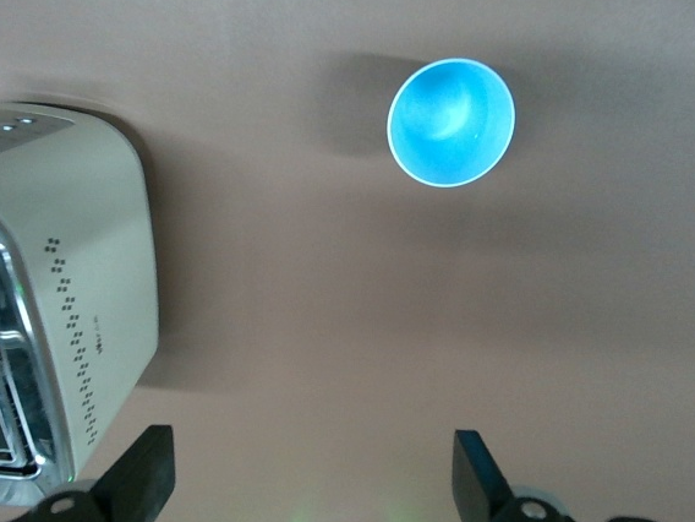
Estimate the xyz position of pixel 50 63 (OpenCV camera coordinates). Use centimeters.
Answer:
(-22.7, -15.1, 36.3)

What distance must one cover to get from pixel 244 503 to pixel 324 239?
0.388 metres

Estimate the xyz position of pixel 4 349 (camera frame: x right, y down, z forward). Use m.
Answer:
(-0.194, 0.050, 0.262)

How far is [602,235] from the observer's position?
16.06 inches

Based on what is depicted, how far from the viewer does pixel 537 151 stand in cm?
37.8

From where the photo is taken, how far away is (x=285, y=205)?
1.338 ft

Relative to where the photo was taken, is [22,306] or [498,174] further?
[498,174]

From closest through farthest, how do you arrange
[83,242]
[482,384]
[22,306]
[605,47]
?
[22,306], [83,242], [605,47], [482,384]

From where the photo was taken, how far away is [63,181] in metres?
0.288

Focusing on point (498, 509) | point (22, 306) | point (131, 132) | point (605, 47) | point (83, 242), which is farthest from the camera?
point (131, 132)

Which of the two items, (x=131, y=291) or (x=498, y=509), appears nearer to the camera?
(x=498, y=509)

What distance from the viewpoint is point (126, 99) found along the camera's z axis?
0.373 metres

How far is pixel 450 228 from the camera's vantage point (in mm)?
411

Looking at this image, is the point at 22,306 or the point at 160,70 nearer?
the point at 22,306

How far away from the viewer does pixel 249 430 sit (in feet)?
1.749

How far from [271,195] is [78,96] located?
16.7 centimetres

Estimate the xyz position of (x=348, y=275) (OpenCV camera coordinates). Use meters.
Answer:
(0.001, 0.013, 0.436)

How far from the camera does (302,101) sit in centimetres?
36.8

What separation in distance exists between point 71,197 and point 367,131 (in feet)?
0.704

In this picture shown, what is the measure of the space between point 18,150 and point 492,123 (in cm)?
29.6

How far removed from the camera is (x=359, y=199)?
0.403 m

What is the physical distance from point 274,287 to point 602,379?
0.343m

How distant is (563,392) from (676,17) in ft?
1.123
